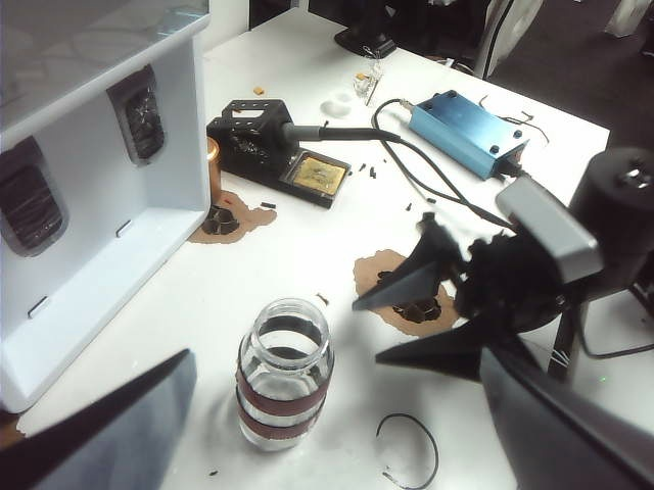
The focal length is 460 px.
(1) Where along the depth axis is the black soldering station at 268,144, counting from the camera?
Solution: Looks like 51.3 cm.
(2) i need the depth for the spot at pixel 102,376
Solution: That's 37.6 cm.
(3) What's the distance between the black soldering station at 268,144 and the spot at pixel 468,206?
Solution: I'd say 25.1 cm.
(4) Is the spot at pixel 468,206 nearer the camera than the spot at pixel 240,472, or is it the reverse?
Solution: The nearer one is the spot at pixel 240,472.
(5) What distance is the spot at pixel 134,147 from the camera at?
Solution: About 33.6 cm from the camera.
